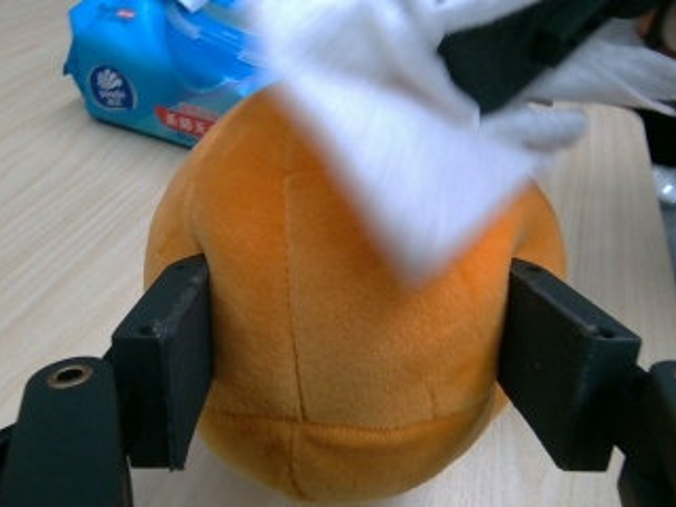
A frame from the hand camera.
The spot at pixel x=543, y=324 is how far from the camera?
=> About 8.1 cm.
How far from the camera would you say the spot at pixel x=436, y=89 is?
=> About 9.1 cm.
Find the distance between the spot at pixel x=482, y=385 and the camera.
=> About 8.9 cm.
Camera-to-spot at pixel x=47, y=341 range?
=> About 18.7 cm.
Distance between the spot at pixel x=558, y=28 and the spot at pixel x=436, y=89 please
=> About 3.1 cm.
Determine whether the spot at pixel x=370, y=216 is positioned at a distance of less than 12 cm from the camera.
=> Yes.
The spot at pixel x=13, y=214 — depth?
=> About 23.3 cm.
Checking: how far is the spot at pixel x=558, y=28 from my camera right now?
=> About 9.7 cm.
